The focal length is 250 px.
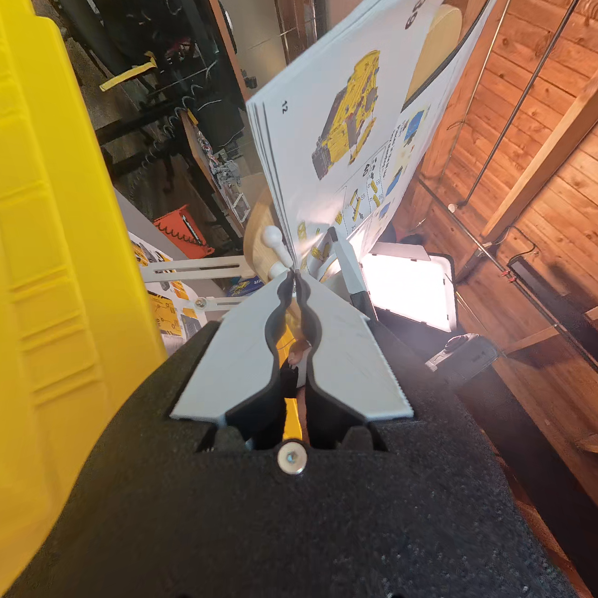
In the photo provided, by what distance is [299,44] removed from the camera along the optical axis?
3.253m

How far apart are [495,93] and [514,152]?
607 mm

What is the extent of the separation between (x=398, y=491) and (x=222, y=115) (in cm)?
330.9

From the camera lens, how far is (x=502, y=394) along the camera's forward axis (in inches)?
139.86

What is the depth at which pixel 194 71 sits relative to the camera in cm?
178.3

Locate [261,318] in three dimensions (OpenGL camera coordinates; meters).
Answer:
(-0.015, -0.008, -0.097)

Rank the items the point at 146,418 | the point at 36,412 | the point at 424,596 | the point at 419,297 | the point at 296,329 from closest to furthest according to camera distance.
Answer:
the point at 424,596
the point at 146,418
the point at 36,412
the point at 296,329
the point at 419,297

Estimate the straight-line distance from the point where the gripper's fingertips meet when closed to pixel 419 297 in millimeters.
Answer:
582

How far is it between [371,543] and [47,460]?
0.126m

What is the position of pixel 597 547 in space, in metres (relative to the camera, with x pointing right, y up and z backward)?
(3.239, -2.698, -2.722)

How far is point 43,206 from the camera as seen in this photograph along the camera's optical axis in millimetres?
119

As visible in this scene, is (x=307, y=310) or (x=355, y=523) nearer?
(x=355, y=523)

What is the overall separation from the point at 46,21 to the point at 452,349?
0.363 metres

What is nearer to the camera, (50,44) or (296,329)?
(50,44)

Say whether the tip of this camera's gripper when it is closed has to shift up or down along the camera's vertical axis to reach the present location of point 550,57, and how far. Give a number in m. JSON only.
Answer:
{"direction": "up", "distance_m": 1.897}

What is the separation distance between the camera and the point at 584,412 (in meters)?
2.961

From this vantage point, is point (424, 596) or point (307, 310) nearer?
point (424, 596)

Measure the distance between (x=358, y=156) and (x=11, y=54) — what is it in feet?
0.660

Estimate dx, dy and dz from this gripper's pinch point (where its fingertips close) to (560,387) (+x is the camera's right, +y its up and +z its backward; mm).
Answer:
(3293, -1134, -3007)

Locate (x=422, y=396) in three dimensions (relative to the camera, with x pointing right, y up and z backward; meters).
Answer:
(0.034, -0.027, -0.069)

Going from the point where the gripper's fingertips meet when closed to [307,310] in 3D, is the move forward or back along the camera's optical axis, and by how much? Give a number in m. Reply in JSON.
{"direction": "back", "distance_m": 0.050}

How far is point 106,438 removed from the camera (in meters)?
0.059

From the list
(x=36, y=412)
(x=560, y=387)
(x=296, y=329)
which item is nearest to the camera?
(x=36, y=412)

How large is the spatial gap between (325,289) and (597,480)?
4.923 meters

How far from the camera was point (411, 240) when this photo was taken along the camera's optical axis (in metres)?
4.392

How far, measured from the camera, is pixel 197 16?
1.030 m

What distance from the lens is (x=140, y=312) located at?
0.113m
